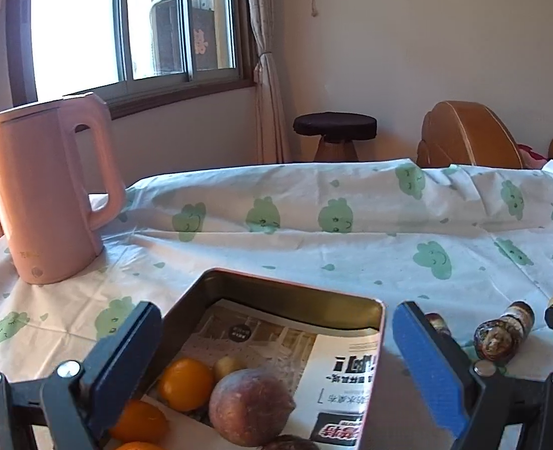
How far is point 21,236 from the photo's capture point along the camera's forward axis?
0.897ft

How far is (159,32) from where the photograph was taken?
1365mm

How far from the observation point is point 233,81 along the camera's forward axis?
6.296 feet

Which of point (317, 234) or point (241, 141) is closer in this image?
point (317, 234)

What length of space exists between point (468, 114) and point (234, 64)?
5.362 ft

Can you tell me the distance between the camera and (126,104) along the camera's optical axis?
114.7 cm

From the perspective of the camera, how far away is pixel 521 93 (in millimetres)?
1689

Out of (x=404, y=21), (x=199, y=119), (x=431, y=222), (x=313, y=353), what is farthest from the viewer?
(x=404, y=21)

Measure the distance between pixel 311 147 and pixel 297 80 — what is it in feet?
1.952

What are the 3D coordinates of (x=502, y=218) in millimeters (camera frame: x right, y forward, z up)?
(327, 355, 7)

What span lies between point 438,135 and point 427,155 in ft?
1.042

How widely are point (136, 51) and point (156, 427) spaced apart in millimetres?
1610

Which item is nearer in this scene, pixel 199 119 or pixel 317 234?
pixel 317 234

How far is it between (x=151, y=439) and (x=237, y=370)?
7.3cm

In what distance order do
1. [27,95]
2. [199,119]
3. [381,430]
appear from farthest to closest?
[199,119] → [27,95] → [381,430]

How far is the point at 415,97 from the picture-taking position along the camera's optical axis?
207.6 centimetres

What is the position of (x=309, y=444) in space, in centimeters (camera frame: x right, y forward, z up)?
(1.8, 13.5, -11.9)

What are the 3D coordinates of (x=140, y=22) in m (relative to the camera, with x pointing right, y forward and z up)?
(-0.705, 1.218, 1.042)

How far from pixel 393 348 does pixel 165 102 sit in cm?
150.6

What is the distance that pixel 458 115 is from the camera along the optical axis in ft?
3.893

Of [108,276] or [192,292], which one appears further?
[108,276]

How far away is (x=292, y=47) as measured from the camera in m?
2.228

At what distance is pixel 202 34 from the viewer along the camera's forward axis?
1714mm
